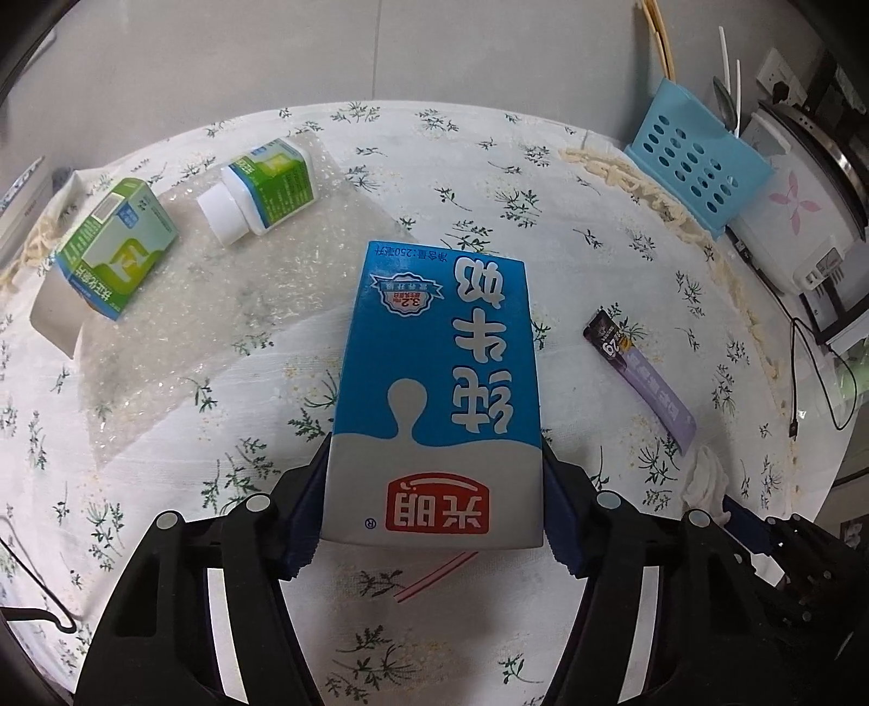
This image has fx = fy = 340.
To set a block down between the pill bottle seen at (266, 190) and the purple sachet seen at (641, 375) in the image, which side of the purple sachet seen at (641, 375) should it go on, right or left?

left

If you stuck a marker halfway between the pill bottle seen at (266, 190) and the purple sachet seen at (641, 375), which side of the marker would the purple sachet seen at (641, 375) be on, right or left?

right

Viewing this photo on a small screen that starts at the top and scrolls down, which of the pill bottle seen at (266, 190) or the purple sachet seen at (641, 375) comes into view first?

the pill bottle

